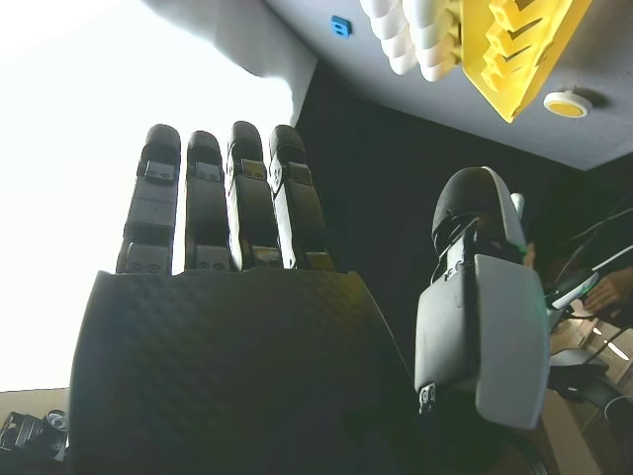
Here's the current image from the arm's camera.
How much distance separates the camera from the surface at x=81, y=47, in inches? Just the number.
13.3

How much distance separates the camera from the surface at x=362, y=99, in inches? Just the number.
31.3

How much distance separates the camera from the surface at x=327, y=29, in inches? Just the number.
19.8

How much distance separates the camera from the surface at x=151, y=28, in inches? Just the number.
15.2

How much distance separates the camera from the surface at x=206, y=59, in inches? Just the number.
18.4

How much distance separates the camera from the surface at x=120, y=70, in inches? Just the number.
15.0

